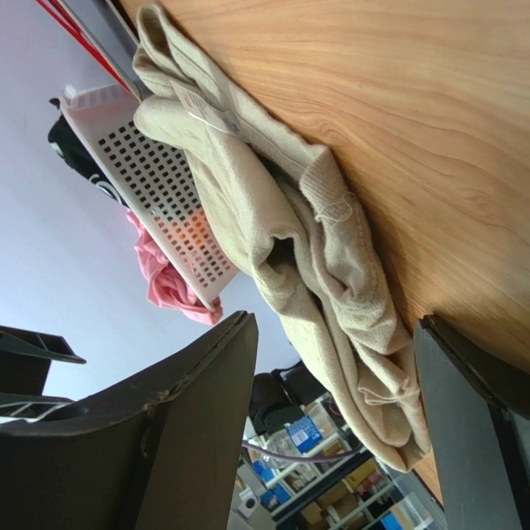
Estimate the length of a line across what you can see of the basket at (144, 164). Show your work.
Physical size: about 31.3 cm
Opposite edges: (90, 90), (230, 280)
Size in the image = sqrt((230 - 90)^2 + (280 - 90)^2) = 236 px
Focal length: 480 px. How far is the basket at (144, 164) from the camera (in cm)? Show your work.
Distance = focal length * physical size / size in the image = 480 * 31.3 / 236 = 63.7 cm
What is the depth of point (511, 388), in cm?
8.5
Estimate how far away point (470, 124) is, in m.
0.074
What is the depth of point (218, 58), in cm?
20.0
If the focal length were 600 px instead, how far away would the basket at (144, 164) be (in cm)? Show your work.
Distance = focal length * physical size / size in the image = 600 * 31.3 / 236 = 79.6 cm
